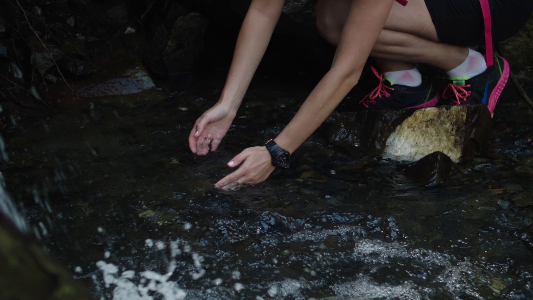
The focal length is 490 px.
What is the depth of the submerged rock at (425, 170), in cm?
244.5
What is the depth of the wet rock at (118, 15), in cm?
459.8
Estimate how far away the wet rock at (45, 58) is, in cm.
386.3
